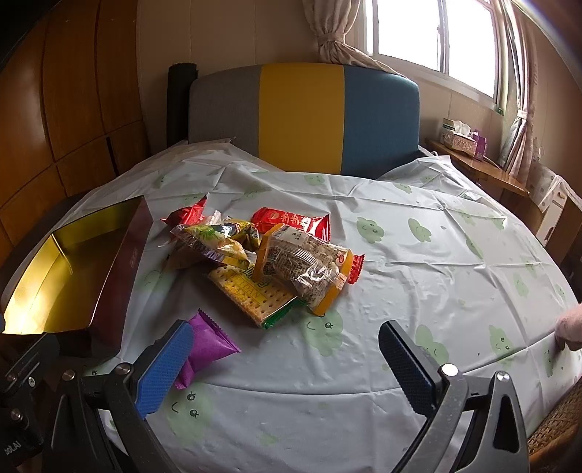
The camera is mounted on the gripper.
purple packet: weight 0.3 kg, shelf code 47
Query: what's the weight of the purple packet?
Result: 0.3 kg
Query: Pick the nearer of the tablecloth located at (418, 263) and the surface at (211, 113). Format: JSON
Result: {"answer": "tablecloth located at (418, 263)"}
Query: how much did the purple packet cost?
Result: can't tell from a photo
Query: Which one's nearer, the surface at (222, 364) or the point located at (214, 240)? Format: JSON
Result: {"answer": "surface at (222, 364)"}
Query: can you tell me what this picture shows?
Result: a gripper's view of a cloth-covered surface with a pile of colourful snack-like packets and an open box with a gold inside, near a window.
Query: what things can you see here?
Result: colourful packets, an open box, a patterned cloth, a padded panel, curtains, a window, gripper fingers
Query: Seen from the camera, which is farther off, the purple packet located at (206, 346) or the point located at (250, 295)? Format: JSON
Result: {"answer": "point located at (250, 295)"}
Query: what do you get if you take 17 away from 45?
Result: 45 minus 17 is 28.
